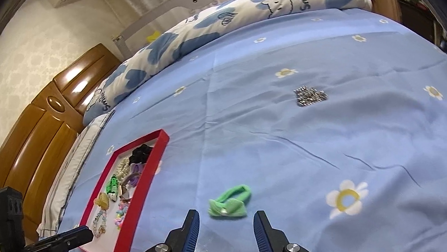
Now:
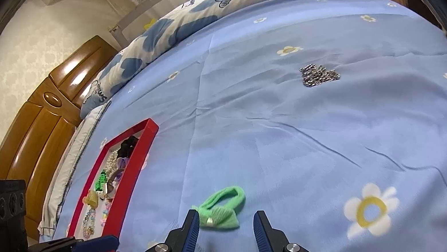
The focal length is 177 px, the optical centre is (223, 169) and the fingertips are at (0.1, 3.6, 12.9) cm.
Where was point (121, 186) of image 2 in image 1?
[138, 188]
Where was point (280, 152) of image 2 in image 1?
[277, 159]
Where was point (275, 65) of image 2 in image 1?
[273, 86]
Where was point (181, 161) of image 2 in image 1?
[193, 167]
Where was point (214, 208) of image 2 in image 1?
[227, 200]
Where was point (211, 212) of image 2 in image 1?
[224, 204]
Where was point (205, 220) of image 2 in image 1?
[219, 211]
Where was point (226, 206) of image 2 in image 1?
[237, 198]
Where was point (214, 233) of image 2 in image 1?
[226, 221]
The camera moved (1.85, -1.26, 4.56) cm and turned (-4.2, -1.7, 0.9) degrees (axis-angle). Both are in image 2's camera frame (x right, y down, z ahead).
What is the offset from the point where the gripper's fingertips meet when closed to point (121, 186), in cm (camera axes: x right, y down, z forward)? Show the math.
Same point in image 1: (138, 188)
Lens distortion: too large to triangulate
Depth ≈ 23.6 cm
Right of the camera ≈ -15.5 cm
Down from the camera ≈ 2.6 cm
Offset = (right, down, depth) − fingertips = (-15.5, 2.6, 23.6) − (0.1, 3.6, 12.9) = (-15.6, -1.0, 10.7) cm
If I closed now, would that point be between the fingertips? no
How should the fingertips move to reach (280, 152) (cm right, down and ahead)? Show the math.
Same point in image 1: (277, 159)
Lens distortion: small
Corrected for the turn = (277, 159) rotated by (4.2, 1.7, -0.9) degrees = (283, 145)
Disparity in y = 145 − 152 = -7 px, too small to triangulate
Depth ≈ 16.5 cm
Right of the camera = (x − centre x) × depth / focal length = (280 − 223) × 16.5 / 177 = 5.3 cm
Down from the camera = (y − centre y) × depth / focal length = (152 − 169) × 16.5 / 177 = -1.6 cm
Offset = (right, down, depth) − fingertips = (5.3, -1.6, 16.5) − (0.1, 3.6, 12.9) = (5.2, -5.2, 3.6) cm
If I closed now, would that point be between the fingertips? no
